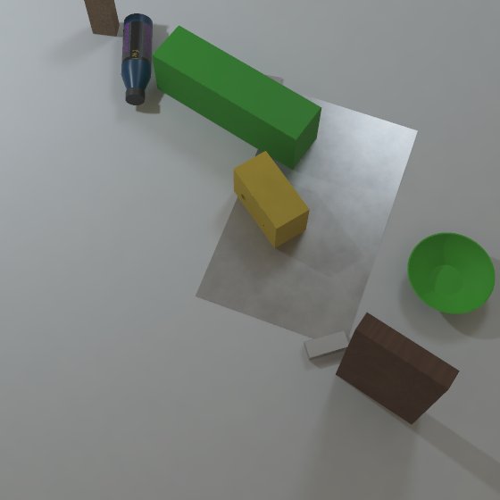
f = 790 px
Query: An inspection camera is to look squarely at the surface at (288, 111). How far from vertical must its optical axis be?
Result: 0 degrees
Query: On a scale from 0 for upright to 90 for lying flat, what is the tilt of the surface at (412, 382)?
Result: 0 degrees
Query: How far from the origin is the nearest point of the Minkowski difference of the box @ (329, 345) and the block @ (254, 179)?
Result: 6 inches
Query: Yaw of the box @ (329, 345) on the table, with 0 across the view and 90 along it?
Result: 16 degrees
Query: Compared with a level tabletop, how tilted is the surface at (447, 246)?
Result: 39 degrees
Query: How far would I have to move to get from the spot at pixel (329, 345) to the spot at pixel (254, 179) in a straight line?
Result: 10 inches
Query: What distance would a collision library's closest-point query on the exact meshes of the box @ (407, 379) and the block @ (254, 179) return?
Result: 8 inches
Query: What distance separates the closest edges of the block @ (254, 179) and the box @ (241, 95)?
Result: 1 inch
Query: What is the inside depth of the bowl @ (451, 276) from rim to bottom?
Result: 1 inch
